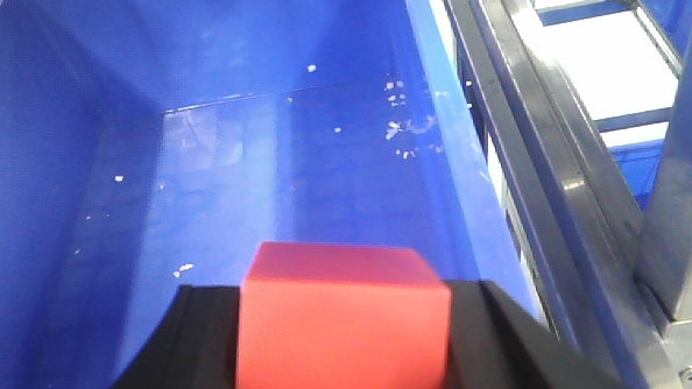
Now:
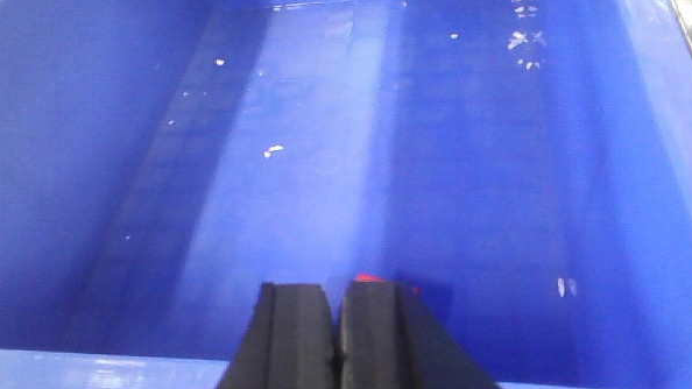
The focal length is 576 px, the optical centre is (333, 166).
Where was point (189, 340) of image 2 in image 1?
out of view
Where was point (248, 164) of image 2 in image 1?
[160, 288]
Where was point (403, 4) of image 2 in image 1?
[289, 99]
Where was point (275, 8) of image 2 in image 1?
[167, 113]
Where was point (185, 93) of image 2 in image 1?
[88, 217]
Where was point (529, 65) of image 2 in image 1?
[406, 155]
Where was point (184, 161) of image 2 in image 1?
[96, 292]
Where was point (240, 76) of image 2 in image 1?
[141, 191]
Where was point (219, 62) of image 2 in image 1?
[118, 178]
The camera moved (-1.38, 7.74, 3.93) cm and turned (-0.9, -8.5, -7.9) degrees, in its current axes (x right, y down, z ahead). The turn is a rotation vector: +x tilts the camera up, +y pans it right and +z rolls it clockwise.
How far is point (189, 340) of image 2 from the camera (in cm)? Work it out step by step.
Match in image 1: out of view, so can't triangulate
Estimated depth ≈ 35.5 cm
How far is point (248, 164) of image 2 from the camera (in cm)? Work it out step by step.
Match in image 1: (160, 288)
Lens distortion: small
Without the rotation = (160, 288) rotated by (0.9, 8.5, 7.9) degrees = (236, 256)
Shift in y = 256 - 164 = 92 px
Pixels from centre = 256 - 166 = 90 px
Depth = (focal length · move down - pixels from centre · move ahead) / shift = (576 · 7.74 - 90 · 3.93) / 92 = (4458.24 - 353.7) / 92 = 4104.54 / 92 = 44.6 cm
